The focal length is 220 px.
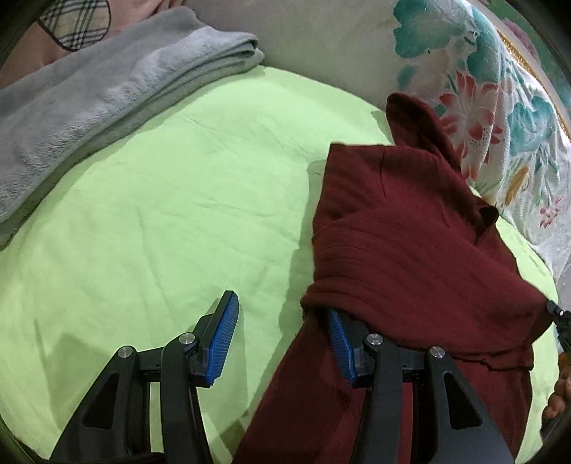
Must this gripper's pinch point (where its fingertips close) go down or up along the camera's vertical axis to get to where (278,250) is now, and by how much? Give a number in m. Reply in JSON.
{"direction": "up", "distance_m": 0.027}

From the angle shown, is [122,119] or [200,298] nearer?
[200,298]

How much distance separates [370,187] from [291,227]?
87 millimetres

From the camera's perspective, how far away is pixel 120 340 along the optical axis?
0.301 feet

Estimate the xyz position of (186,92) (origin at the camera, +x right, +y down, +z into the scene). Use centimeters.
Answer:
(-12.3, -19.1, 22.0)

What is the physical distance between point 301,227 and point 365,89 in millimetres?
319

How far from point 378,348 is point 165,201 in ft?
0.537

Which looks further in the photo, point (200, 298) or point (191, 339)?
point (200, 298)

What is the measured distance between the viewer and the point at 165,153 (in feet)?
0.572

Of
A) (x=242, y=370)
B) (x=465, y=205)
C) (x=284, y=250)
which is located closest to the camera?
(x=242, y=370)

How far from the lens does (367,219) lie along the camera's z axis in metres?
0.137

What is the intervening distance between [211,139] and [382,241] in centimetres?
18.2

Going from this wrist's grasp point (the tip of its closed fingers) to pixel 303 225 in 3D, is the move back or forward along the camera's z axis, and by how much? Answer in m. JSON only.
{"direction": "forward", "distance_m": 0.043}

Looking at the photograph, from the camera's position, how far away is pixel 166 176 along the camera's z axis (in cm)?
16.2

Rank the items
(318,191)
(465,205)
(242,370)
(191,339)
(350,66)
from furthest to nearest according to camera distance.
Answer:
(350,66)
(465,205)
(318,191)
(242,370)
(191,339)

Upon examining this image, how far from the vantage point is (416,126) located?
0.272 m

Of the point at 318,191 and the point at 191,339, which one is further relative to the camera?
the point at 318,191

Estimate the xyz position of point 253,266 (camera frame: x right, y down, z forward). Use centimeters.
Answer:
(-1.8, 1.7, 14.5)

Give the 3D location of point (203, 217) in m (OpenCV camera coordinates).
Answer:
(-0.056, -0.016, 0.152)

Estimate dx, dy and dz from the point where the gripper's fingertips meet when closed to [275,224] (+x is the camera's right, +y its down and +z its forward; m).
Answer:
(-0.004, -0.047, 0.037)

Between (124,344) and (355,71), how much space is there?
18.02 inches

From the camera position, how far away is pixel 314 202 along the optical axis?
0.190m

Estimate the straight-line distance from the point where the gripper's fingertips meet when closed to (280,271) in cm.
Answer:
2.3

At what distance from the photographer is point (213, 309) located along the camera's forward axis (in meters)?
0.122

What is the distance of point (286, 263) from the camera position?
15.3 centimetres

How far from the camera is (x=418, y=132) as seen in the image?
0.274m
